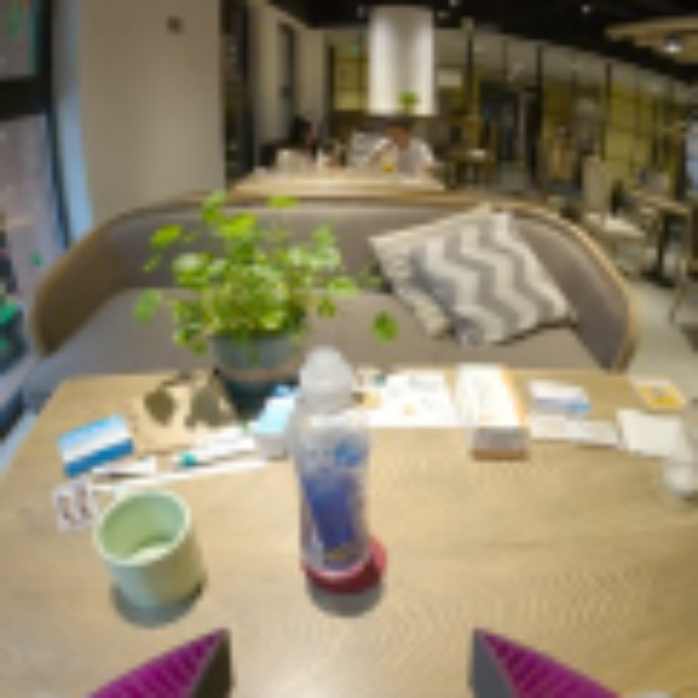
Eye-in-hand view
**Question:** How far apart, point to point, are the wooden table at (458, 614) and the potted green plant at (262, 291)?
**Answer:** Roughly 46 centimeters

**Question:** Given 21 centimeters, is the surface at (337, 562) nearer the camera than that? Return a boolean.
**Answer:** False

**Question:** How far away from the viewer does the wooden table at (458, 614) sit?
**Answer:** Roughly 43 centimeters

